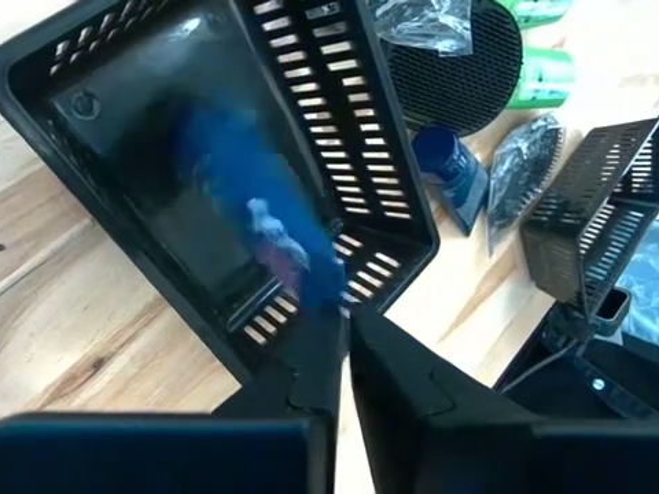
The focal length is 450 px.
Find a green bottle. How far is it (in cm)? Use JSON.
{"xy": [544, 87], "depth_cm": 29.6}
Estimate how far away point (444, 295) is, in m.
0.336
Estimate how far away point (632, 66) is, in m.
0.436
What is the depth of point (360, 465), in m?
0.328
